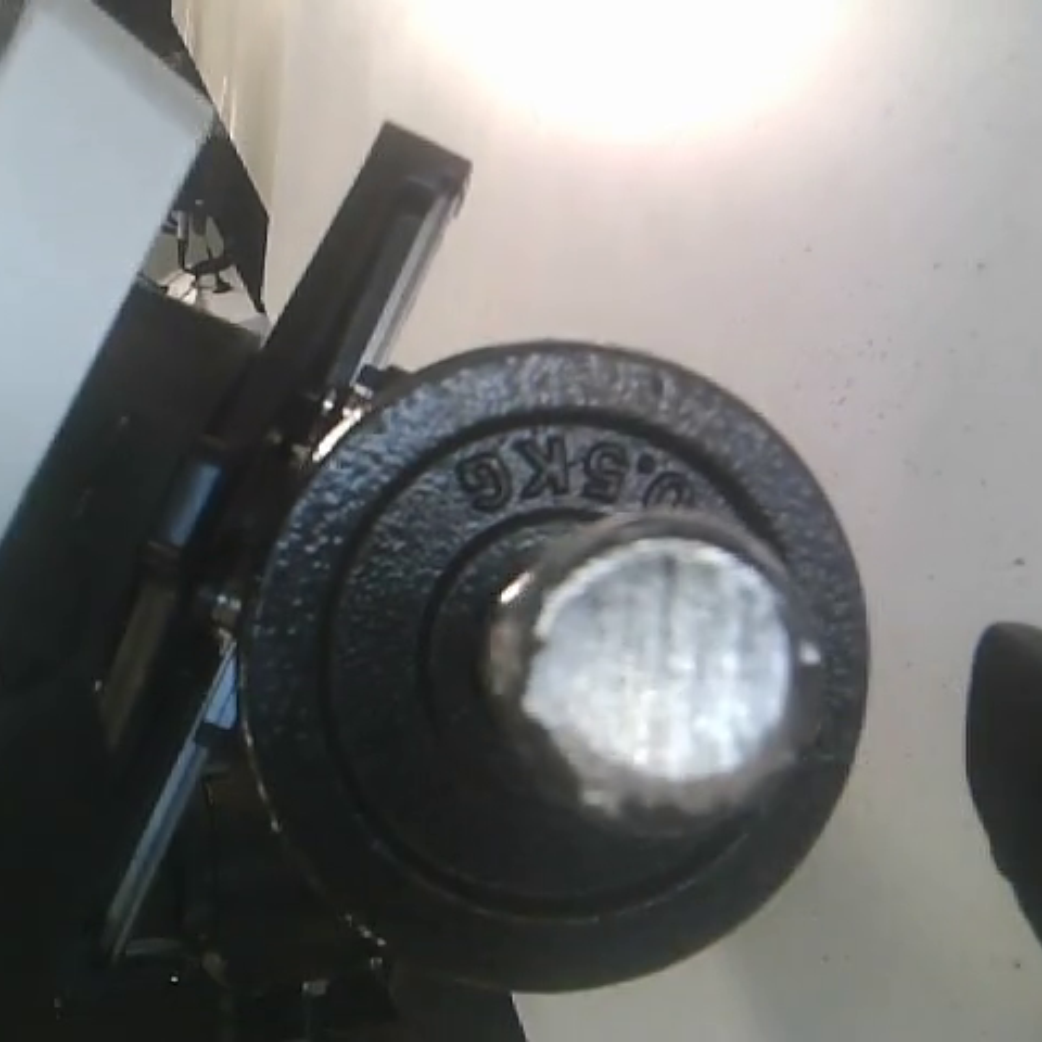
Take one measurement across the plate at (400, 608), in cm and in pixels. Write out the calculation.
Actual span ≈ 6.5 cm
Opposite edges: (386, 940), (728, 393)
Span in pixels = sqrt((728 - 386)^2 + (940 - 393)^2) = 645 px
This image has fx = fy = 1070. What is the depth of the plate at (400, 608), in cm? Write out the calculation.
Distance = focal length * actual span / span in pixels = 1070 * 6.5 / 645 = 10.8 cm
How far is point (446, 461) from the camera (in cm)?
10.4
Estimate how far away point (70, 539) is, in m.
0.17
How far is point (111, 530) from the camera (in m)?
0.17
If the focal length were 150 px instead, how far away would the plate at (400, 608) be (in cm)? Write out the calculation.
Distance = focal length * actual span / span in pixels = 150 * 6.5 / 645 = 1.5 cm
